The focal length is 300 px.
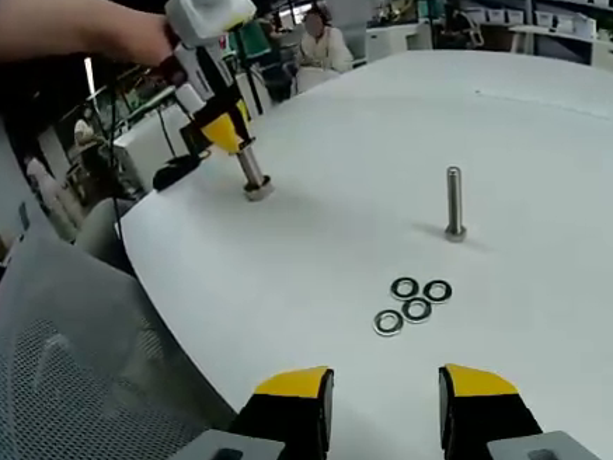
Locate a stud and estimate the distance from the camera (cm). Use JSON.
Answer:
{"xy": [455, 204], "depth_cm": 19.3}

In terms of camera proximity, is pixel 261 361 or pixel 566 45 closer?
pixel 261 361

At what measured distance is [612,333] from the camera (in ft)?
0.33

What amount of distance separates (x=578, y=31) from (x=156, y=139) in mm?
3727

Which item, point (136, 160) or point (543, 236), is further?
point (136, 160)

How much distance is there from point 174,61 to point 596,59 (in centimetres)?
290.5

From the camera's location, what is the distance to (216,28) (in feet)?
0.75

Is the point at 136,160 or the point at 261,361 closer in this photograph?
the point at 261,361

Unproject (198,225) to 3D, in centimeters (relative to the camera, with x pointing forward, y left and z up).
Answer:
(37.5, 14.4, 0.7)

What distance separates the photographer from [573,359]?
106mm

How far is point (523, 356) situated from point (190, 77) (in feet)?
1.16

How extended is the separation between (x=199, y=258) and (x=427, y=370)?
25.5cm

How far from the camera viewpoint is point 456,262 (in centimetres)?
19.4

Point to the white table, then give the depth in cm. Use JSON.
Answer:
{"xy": [580, 183], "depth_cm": 20.0}

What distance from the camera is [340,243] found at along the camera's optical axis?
0.25 m

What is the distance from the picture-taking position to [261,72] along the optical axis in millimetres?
2444

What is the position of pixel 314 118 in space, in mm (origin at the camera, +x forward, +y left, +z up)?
(553, -10, 217)

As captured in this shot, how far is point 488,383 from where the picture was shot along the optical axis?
0.248ft

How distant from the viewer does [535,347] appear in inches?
4.91
